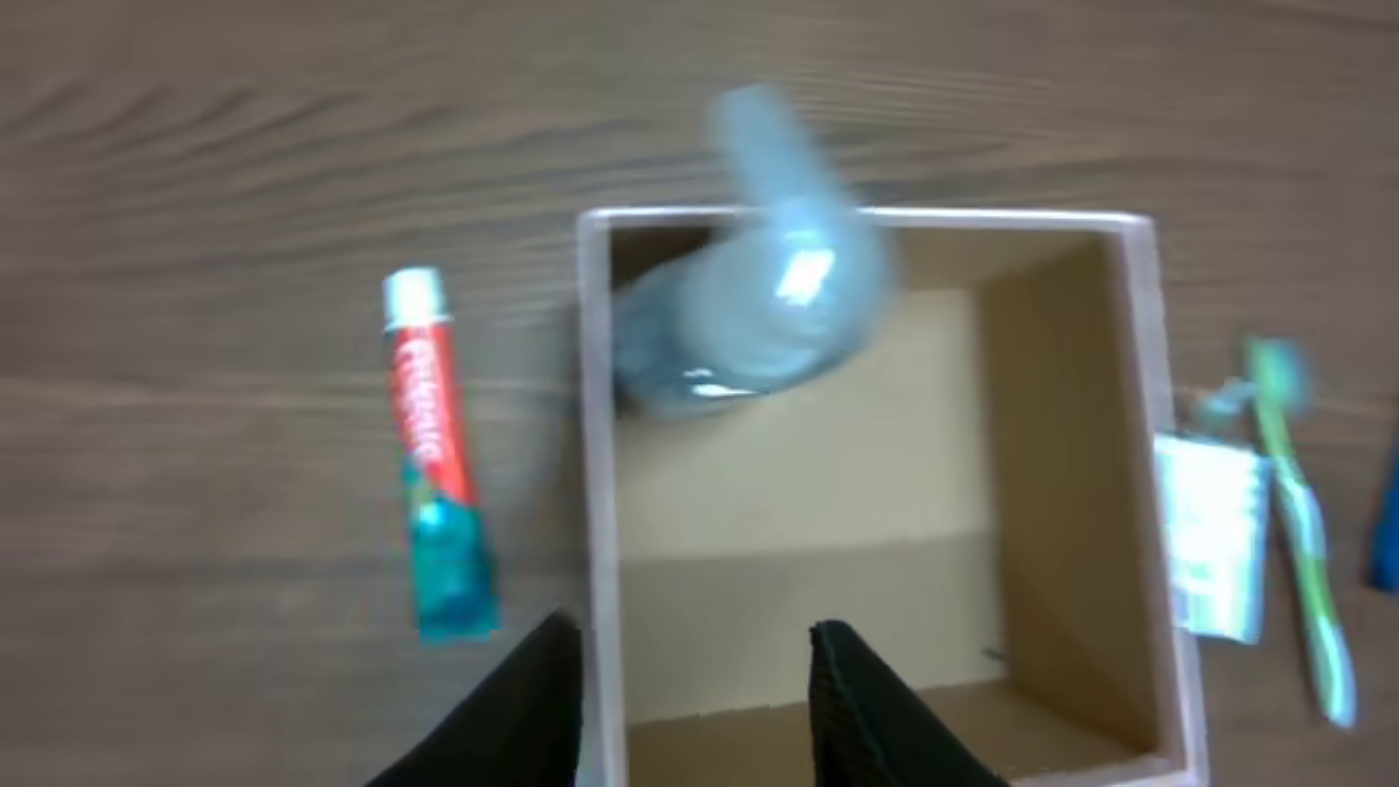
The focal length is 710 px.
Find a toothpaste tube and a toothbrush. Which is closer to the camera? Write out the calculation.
Toothpaste tube: pixel (453, 569), depth ≈ 28.7 cm
Toothbrush: pixel (1275, 359), depth ≈ 36.5 cm
Comparison: 28.7 < 36.5
Closer: toothpaste tube
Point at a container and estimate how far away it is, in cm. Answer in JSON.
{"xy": [914, 501], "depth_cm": 32.2}
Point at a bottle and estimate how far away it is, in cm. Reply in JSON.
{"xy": [735, 320], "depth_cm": 18.4}
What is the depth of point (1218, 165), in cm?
37.2
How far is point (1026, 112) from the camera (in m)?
0.355
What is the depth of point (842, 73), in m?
0.340
